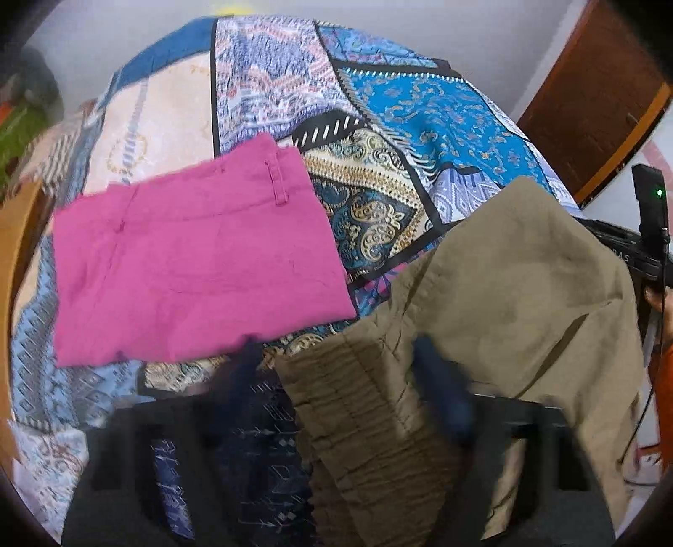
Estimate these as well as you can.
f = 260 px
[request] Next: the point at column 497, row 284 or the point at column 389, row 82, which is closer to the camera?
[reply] The point at column 497, row 284
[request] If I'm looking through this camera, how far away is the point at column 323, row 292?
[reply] 6.2 in
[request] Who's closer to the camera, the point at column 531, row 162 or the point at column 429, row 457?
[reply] The point at column 429, row 457
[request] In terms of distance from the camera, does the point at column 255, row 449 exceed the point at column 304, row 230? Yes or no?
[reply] No
